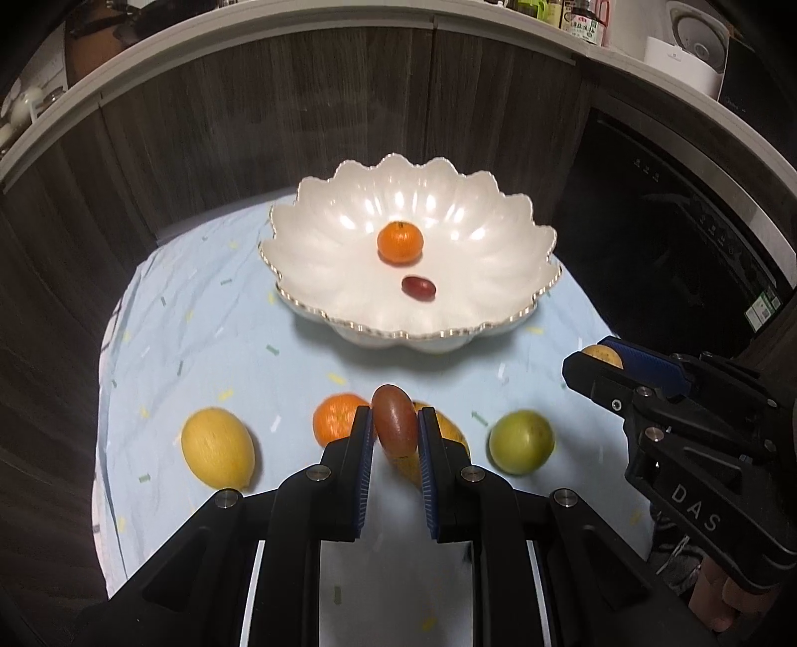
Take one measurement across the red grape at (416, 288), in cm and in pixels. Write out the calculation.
Real span: about 3.2 cm
Endpoints: (401, 285), (435, 292)
Span in pixels = sqrt((435 - 401)^2 + (292 - 285)^2) = 35 px
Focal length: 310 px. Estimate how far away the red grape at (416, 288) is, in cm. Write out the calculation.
Distance = focal length * real span / span in pixels = 310 * 3.2 / 35 = 28.3 cm
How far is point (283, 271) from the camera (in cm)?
24.5
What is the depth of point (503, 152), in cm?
57.6
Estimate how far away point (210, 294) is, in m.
0.29
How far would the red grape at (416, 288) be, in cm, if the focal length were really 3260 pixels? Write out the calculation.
Distance = focal length * real span / span in pixels = 3260 * 3.2 / 35 = 298.1 cm
